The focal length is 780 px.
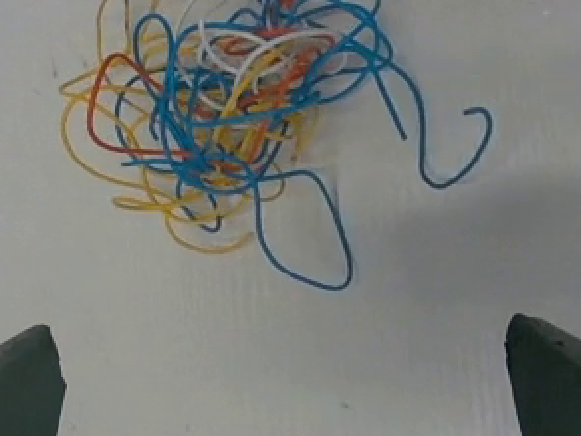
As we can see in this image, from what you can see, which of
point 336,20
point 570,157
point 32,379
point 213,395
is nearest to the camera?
point 32,379

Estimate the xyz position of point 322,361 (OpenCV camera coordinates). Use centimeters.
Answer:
(1.3, 5.8, 30.9)

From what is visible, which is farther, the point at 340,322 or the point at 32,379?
the point at 340,322

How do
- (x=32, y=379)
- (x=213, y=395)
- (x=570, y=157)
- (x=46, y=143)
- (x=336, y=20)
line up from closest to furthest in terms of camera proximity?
(x=32, y=379) < (x=570, y=157) < (x=336, y=20) < (x=213, y=395) < (x=46, y=143)

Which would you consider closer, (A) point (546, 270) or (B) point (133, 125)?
(A) point (546, 270)

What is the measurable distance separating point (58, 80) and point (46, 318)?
4.26 inches

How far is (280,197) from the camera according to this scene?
1.021 feet

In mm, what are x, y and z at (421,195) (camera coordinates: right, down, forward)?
(50, -8, 292)

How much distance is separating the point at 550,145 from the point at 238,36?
12.1 centimetres

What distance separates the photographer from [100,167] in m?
0.340

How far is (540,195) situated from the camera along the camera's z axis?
0.278m

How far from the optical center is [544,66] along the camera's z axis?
0.276m

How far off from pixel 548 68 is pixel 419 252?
0.081 metres

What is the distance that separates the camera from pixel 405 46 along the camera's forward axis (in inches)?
11.48

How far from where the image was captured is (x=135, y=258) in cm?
33.6

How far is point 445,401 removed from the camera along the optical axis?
0.294 m

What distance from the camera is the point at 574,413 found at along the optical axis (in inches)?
4.50

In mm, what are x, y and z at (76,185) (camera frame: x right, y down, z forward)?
(-95, -14, 345)

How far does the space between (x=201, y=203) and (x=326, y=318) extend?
0.071 metres

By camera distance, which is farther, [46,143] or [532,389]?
[46,143]

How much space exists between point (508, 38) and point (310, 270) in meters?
0.115

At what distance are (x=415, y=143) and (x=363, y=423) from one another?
0.112 m

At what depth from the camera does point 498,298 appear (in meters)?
0.285
